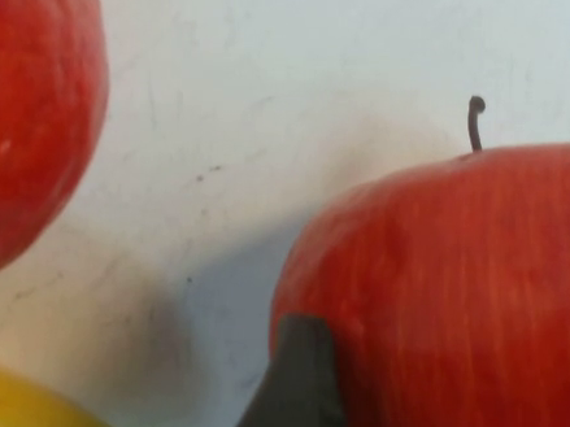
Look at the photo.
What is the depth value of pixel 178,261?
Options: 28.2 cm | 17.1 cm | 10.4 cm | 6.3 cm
17.1 cm
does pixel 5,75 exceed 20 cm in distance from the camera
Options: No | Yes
No
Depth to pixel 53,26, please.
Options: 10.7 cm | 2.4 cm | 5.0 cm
10.7 cm
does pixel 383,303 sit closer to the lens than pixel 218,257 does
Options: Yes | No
Yes
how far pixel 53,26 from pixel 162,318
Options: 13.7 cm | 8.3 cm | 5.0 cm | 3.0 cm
8.3 cm
